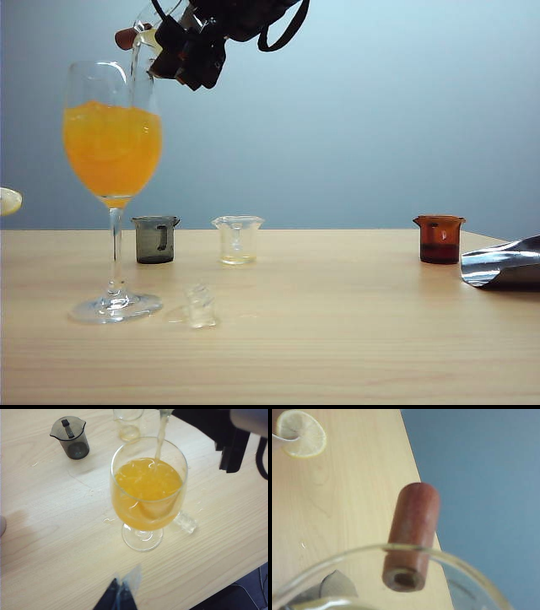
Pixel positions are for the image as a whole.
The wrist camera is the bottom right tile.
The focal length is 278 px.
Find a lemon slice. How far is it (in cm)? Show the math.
Location: (302, 433)
Opposite edges: (276, 434), (325, 434)
Size in pixels = 325 - 276 = 49 px
Real size: about 5.7 cm
Distance from the camera = focal length * real size / size in pixels = 278 * 5.7 / 49 = 32.3 cm
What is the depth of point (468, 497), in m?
1.909
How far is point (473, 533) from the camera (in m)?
1.810
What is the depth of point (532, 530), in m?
1.602
